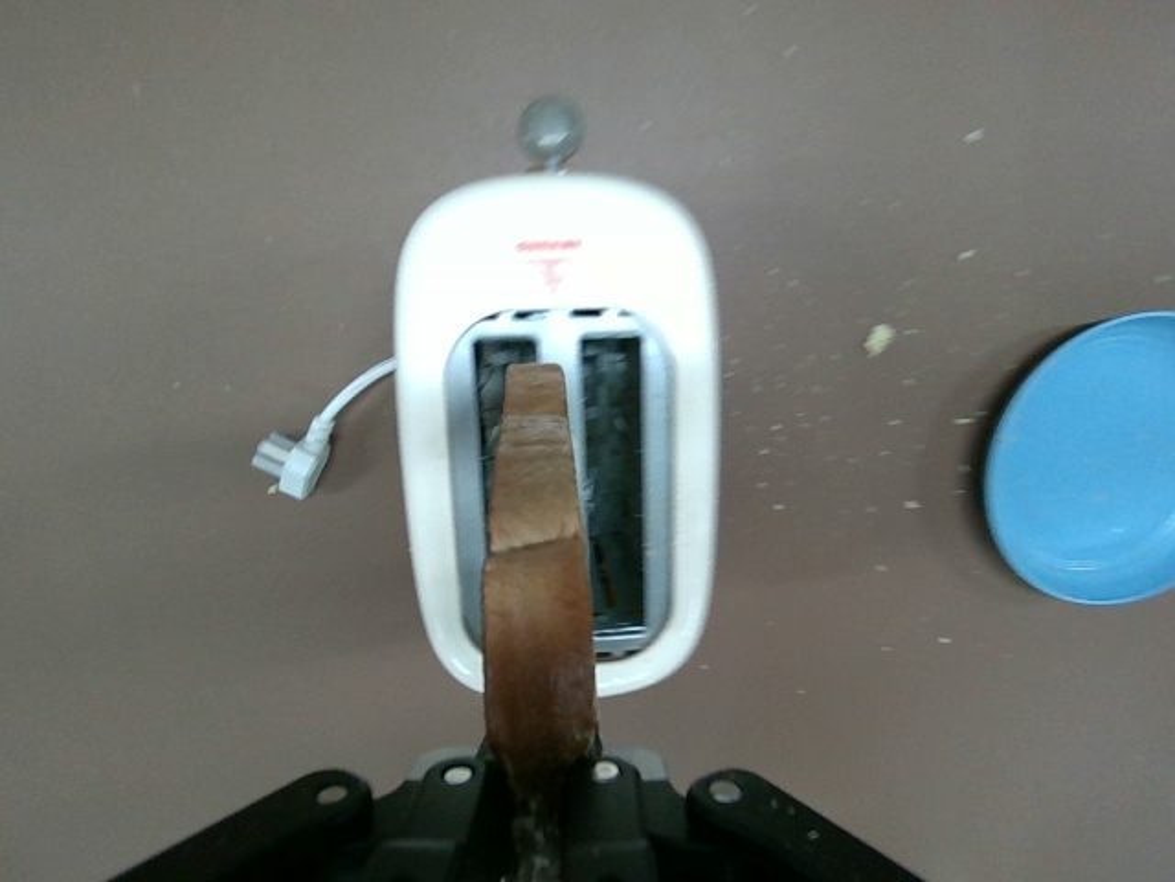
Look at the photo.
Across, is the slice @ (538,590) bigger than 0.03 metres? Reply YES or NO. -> NO
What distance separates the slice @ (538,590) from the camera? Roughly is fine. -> 0.12 metres
